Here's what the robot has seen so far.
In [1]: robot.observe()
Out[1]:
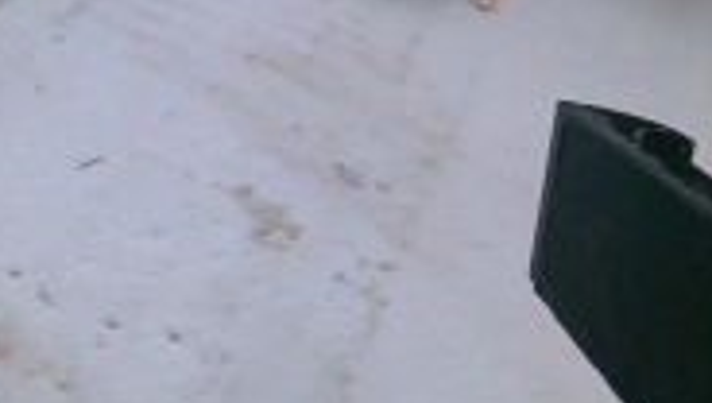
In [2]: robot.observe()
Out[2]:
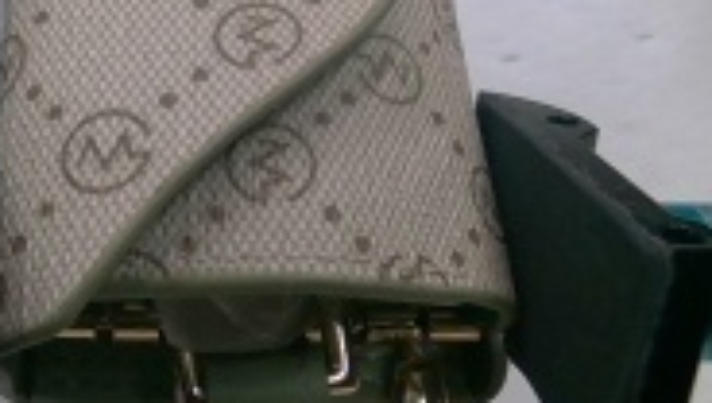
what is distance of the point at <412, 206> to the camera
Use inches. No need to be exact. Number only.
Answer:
3
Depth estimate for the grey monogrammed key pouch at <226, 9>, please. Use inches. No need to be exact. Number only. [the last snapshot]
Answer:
3
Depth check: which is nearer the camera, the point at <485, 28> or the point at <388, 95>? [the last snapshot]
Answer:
point at <388, 95>
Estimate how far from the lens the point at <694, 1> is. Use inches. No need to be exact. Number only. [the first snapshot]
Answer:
15
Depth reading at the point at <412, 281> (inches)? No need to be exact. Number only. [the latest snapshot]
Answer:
3
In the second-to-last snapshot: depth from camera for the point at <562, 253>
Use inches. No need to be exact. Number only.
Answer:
4
